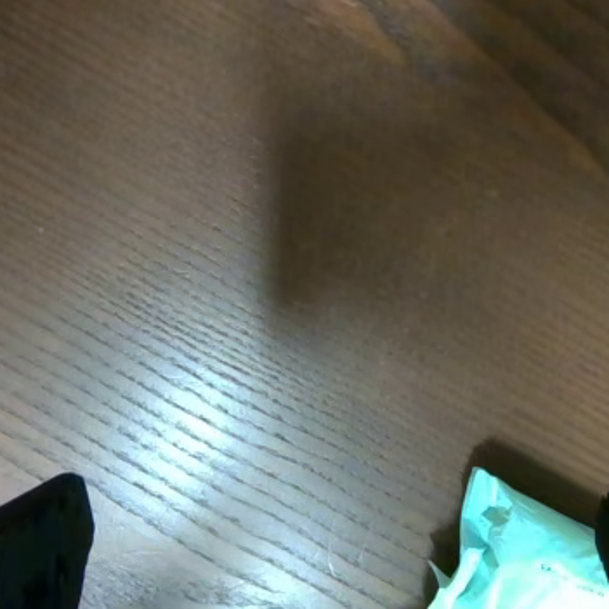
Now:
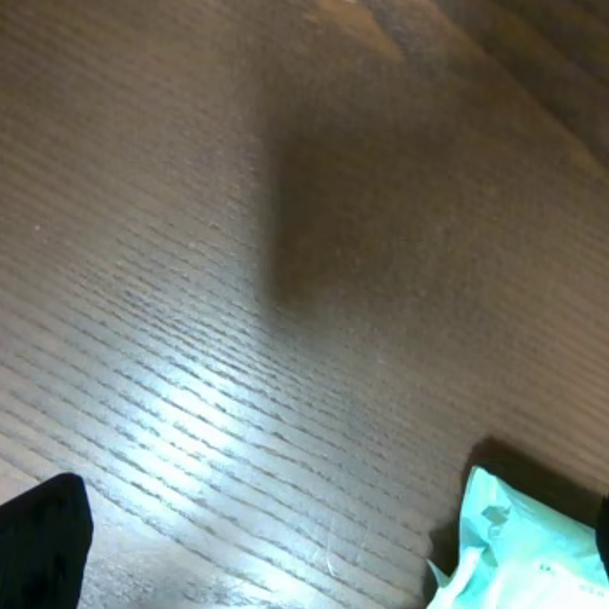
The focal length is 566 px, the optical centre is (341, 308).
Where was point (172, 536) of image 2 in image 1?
[174, 537]
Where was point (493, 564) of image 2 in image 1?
[494, 565]
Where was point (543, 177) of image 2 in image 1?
[544, 180]
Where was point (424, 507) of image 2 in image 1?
[425, 508]
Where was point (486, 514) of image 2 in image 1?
[487, 515]
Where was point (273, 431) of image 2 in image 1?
[275, 432]
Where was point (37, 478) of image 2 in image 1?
[39, 478]
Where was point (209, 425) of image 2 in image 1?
[211, 426]
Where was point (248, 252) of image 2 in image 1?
[251, 254]
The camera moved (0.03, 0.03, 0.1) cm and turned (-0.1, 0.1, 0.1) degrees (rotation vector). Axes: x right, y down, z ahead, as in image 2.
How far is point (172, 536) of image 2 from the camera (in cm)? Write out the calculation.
In image 1: (174, 537)
Lens distortion: small
Without the rotation = (174, 537) rotated by (0.1, -0.1, -0.1) degrees = (173, 536)
Shift in x = 173 - 172 = 1 px, too small to triangulate
Estimated depth ≈ 19.7 cm
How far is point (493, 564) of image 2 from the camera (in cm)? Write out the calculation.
In image 1: (494, 565)
Lens distortion: small
Without the rotation = (494, 565) rotated by (0.1, -0.1, -0.1) degrees = (493, 563)
Shift in y = 563 - 564 = -1 px, too small to triangulate
Estimated depth ≈ 18.3 cm
